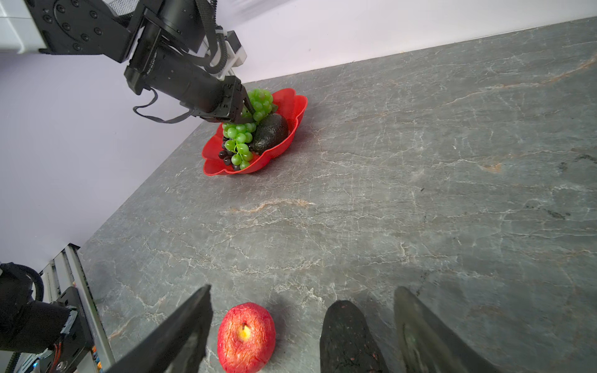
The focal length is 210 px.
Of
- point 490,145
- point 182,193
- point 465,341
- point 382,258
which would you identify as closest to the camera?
point 465,341

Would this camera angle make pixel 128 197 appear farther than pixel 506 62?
Yes

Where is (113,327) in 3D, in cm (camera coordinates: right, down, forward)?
(-29.8, 21.9, 33.0)

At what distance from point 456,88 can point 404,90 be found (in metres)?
0.082

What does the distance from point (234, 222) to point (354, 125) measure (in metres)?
0.269

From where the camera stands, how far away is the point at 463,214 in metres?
0.222

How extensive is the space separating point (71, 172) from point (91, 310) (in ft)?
1.298

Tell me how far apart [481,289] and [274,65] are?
75.0 cm

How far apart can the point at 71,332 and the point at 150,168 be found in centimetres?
47.0

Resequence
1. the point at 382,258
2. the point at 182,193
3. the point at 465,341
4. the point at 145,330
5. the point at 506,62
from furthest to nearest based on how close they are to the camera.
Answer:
the point at 182,193, the point at 506,62, the point at 145,330, the point at 382,258, the point at 465,341

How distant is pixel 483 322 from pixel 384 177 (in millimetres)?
168

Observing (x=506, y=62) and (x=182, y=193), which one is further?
(x=182, y=193)

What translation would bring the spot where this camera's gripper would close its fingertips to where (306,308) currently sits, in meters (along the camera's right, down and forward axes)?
(0.007, 0.081, 0.135)

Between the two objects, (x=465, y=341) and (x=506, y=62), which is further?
(x=506, y=62)

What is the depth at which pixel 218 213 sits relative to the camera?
393 millimetres

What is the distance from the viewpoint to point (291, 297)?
9.56 inches

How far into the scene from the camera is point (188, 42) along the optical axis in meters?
0.268

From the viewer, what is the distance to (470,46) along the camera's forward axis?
38.8cm

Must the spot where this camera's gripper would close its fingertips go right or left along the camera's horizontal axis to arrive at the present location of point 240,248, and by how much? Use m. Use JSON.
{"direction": "left", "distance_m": 0.092}

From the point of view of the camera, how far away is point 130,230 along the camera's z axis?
0.493m

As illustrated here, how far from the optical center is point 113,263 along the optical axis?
43.8 cm

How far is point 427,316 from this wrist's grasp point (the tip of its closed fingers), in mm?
50

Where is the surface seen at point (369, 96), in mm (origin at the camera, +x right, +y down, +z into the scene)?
(138, -158, 422)

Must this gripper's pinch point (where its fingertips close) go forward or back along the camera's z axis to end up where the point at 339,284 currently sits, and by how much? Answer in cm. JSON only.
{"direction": "forward", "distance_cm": 13.6}

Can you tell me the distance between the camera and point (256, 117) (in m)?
0.417

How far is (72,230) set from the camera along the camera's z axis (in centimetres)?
58.4

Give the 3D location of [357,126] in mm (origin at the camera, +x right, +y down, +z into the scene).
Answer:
(102, -90, 379)
